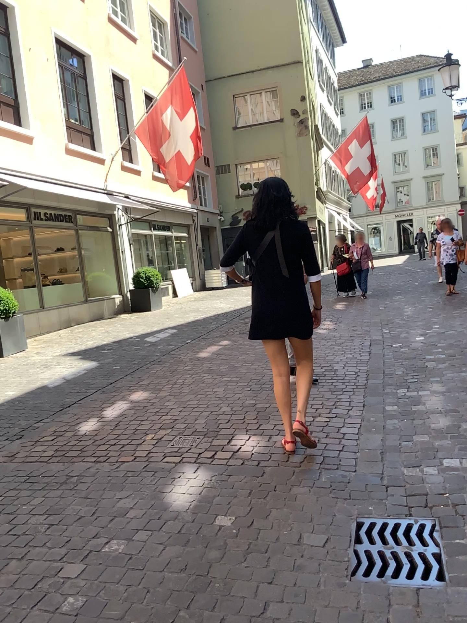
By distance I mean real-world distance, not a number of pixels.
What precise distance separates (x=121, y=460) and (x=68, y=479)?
1.22 ft

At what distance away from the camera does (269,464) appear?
124 inches

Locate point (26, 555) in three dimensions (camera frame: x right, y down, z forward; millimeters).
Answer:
(-946, 1116, 2367)

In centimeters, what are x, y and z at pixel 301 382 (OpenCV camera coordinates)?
(43, 46, 332)

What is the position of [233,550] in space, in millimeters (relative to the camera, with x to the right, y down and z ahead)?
(-4, 1059, 2291)

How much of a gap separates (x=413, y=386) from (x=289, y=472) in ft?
6.10

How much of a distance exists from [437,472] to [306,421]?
1187mm

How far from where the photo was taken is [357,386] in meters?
4.66

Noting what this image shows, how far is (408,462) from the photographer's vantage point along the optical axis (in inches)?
120

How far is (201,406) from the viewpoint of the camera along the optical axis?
4.49 m

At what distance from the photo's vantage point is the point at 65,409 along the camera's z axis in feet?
16.0

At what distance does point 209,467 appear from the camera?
3.18m

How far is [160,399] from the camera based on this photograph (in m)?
4.86

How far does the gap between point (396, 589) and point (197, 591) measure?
30.1 inches

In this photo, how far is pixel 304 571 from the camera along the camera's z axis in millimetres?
2107

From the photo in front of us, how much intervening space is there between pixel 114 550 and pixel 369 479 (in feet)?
4.63

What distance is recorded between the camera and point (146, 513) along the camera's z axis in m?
2.66
